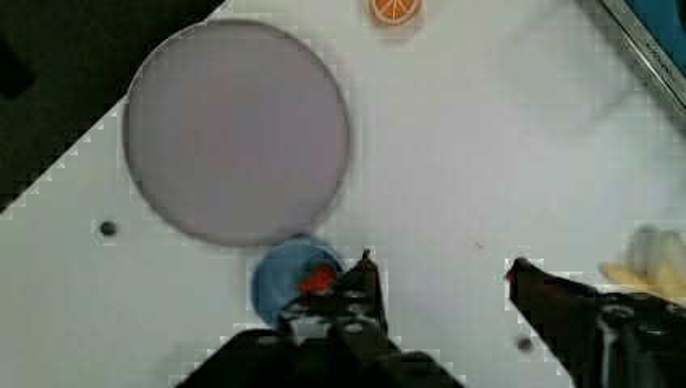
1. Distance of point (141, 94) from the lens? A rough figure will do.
Relative to the camera, point (141, 94) sits at a depth of 21 in.
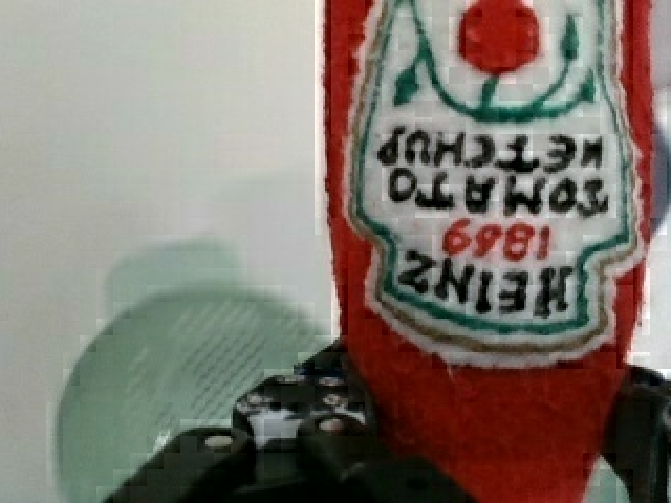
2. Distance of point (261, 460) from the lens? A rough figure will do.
Relative to the camera, point (261, 460) sits at a depth of 4 in.
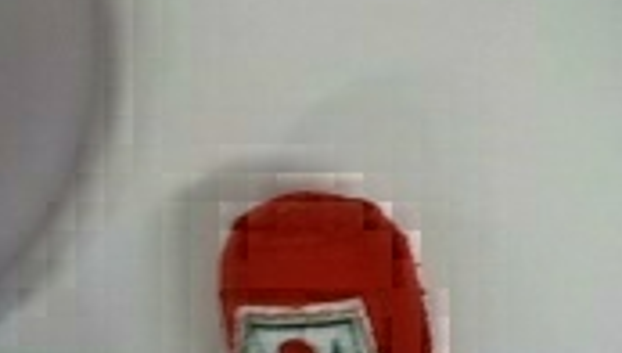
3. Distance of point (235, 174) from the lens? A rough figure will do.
Relative to the camera, point (235, 174) sits at a depth of 17 in.
